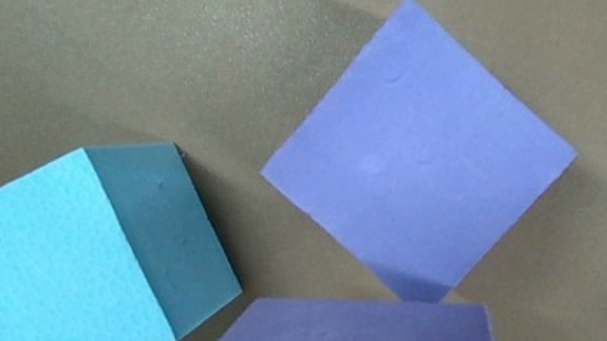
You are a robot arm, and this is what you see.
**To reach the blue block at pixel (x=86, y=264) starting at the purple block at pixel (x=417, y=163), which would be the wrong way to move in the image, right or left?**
right

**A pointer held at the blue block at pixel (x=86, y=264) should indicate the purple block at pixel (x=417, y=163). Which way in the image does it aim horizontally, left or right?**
right

